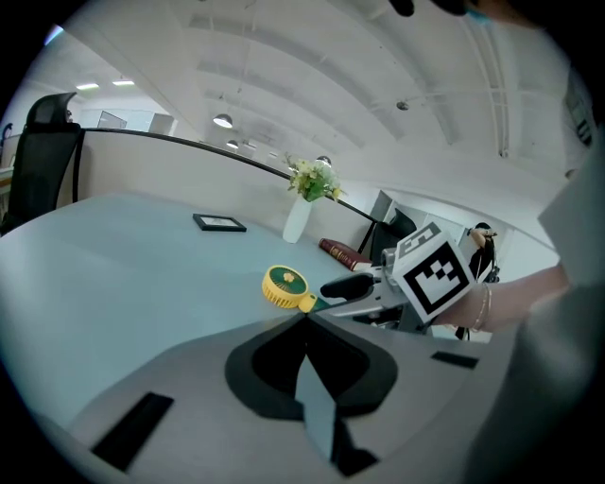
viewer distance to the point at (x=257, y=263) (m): 0.32
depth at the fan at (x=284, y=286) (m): 0.21
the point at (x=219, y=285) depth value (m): 0.21
